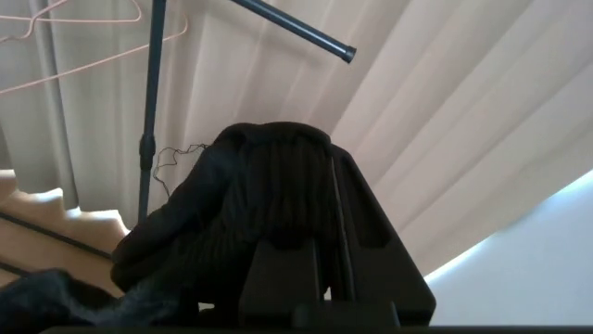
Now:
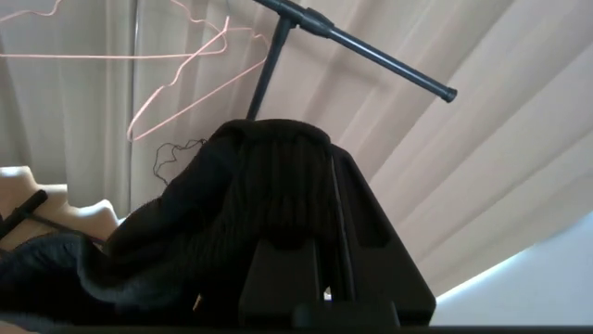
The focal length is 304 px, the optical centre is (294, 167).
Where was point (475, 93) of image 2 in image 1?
[413, 66]
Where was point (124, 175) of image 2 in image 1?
[67, 162]
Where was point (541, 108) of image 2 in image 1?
[484, 83]
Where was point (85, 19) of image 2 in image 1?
out of view
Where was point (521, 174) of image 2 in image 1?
[471, 159]
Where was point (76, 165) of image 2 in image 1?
[18, 151]
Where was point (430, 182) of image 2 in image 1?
[378, 167]
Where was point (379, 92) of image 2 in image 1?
[313, 67]
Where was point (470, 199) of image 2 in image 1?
[422, 186]
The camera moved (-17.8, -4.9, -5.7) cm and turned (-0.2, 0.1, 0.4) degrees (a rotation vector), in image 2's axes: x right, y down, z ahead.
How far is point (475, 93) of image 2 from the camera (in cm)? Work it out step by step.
In image 1: (413, 66)
Lens distortion: small
Corrected for the turn = (413, 66) rotated by (0.2, -0.1, -0.4) degrees = (412, 64)
Shift in x = 412 - 475 = -63 px
Pixels from centre = 412 - 294 = 118 px
Depth = (focal length * move right - pixels from centre * move ahead) / shift = (304 * (-17.8) - 118 * (-5.7)) / (-63) = (-5411.2 - (-672.6)) / (-63) = -4738.6 / (-63) = 75.2 cm
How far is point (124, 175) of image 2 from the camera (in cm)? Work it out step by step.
In image 1: (67, 162)
Lens distortion: small
Corrected for the turn = (67, 162) rotated by (0.2, -0.1, -0.4) degrees = (66, 163)
Shift in x = 66 - 124 = -58 px
Pixels from centre = 66 - 294 = -228 px
Depth = (focal length * move right - pixels from centre * move ahead) / shift = (304 * (-17.8) - (-228) * (-5.7)) / (-58) = (-5411.2 - 1299.6) / (-58) = -6710.8 / (-58) = 115.7 cm
